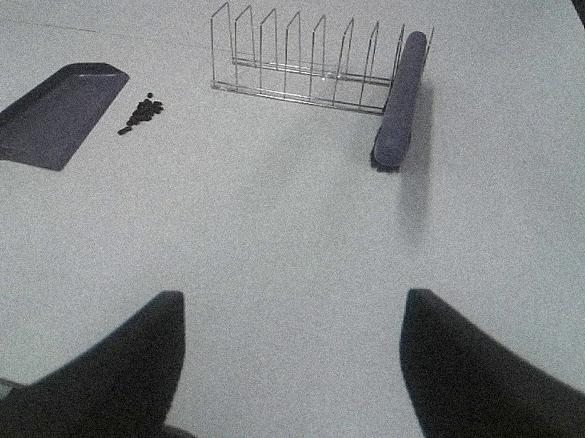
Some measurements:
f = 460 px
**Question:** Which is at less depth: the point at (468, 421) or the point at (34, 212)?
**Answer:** point at (468, 421)

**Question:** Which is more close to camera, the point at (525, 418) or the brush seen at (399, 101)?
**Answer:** point at (525, 418)

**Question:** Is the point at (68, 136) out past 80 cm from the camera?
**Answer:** No

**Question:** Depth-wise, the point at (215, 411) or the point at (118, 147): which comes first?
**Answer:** point at (215, 411)

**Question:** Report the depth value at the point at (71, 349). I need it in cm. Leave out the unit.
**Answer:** 37.8

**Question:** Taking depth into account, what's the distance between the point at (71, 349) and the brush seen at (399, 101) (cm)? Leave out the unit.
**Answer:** 37.6

